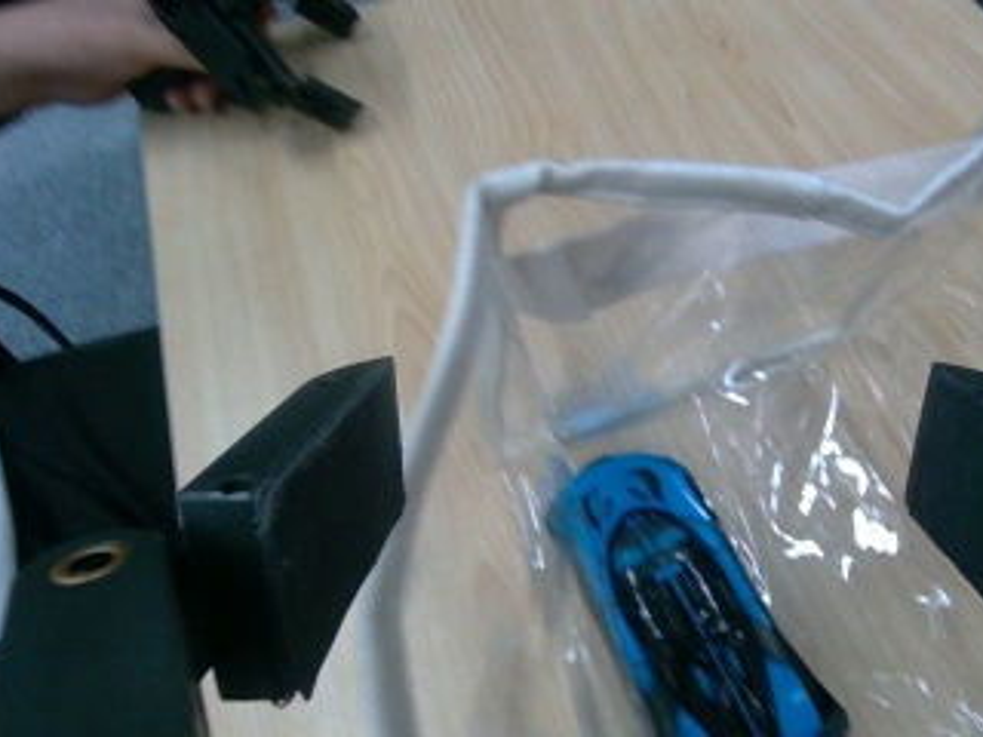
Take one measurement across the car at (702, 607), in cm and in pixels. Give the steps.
Actual size ≈ 6.2 cm
Opposite edges: (621, 660), (748, 578)
Apparent size = sqrt((748 - 621)^2 + (660 - 578)^2) = 151 px
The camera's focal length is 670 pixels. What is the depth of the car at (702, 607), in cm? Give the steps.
Distance = focal length * actual size / apparent size = 670 * 6.2 / 151 = 27.5 cm
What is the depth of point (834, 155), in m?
0.432
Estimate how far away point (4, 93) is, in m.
0.384
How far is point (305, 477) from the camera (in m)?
0.069
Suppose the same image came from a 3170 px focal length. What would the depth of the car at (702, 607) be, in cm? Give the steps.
Distance = focal length * actual size / apparent size = 3170 * 6.2 / 151 = 130.2 cm
